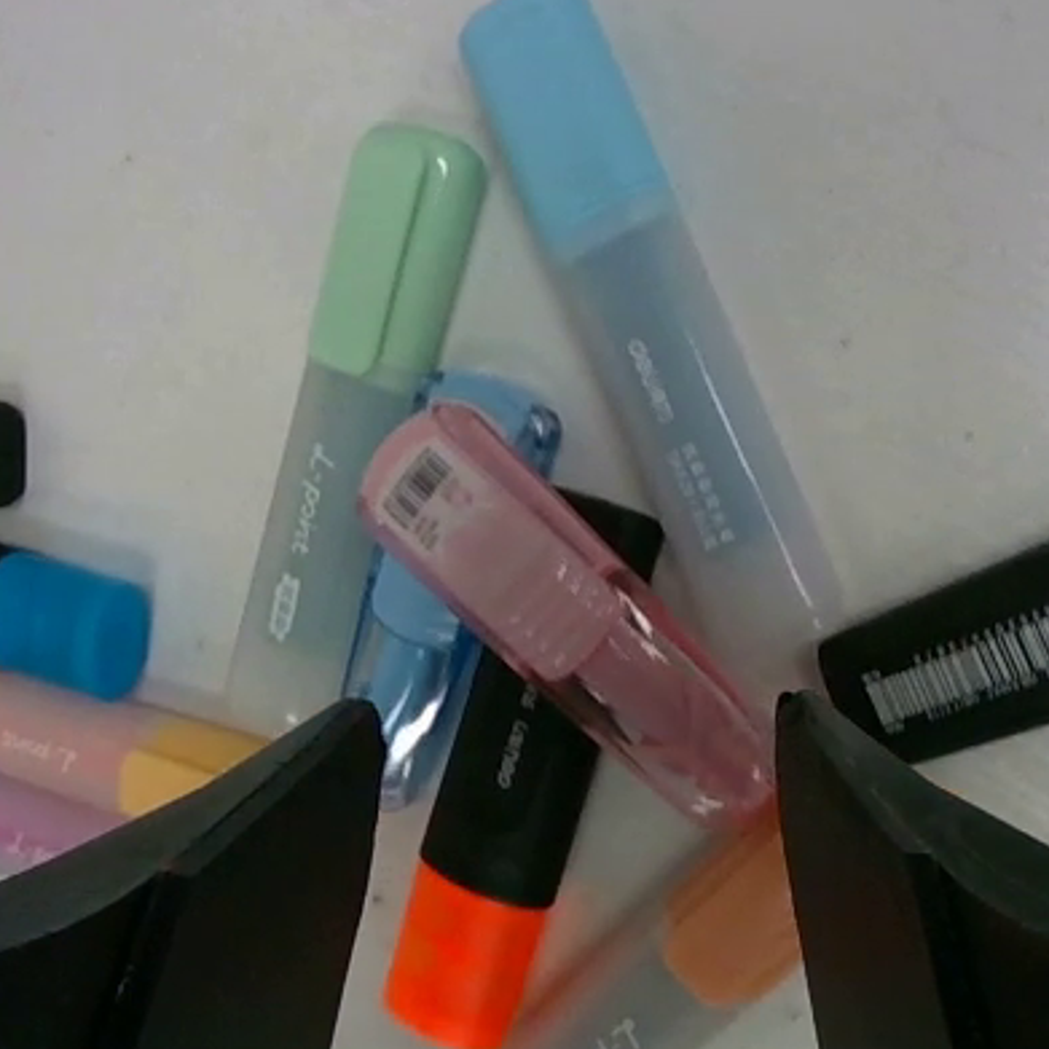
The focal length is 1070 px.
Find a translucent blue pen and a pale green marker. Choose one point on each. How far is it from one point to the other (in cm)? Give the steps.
Translucent blue pen: pixel (540, 63), depth ≈ 16.9 cm
Pale green marker: pixel (414, 178), depth ≈ 18.2 cm
Difference across the image ≈ 2.6 cm
Depth difference = 18.2 - 16.9 = 1.3 cm
Distance = √(difference across the image² + depth difference²) = √(2.6² + 1.3²) = 2.9 cm
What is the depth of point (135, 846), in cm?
9.1
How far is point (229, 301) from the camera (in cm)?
21.6
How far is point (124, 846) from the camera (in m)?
0.092
